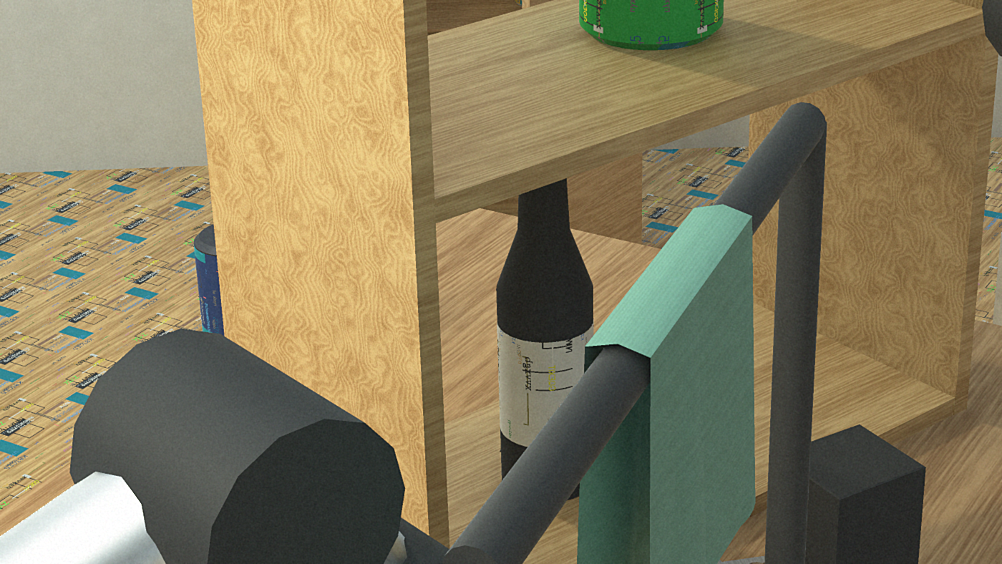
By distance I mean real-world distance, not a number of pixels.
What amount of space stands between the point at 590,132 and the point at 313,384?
21.7 cm

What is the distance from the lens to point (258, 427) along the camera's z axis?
82.4 centimetres

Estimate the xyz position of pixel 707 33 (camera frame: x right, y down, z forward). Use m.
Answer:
(0.125, -0.150, 1.208)

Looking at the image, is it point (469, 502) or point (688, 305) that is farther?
point (469, 502)

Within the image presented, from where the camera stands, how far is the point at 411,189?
100.1 cm

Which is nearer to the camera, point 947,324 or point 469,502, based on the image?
point 469,502

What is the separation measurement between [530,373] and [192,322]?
2.144m

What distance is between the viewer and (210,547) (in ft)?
2.658

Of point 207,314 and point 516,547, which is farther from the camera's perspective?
point 207,314

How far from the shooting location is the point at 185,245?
358.1 centimetres

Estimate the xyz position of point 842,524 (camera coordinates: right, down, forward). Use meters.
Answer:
(0.193, 0.137, 1.127)

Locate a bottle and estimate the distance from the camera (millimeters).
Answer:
(540,320), 1211 millimeters

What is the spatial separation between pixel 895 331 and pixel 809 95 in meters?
0.176

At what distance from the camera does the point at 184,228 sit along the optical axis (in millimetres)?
3645

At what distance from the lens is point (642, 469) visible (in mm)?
837

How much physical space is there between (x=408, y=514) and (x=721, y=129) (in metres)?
2.882

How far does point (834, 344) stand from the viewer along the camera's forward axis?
1449 mm

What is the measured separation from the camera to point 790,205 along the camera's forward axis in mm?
955
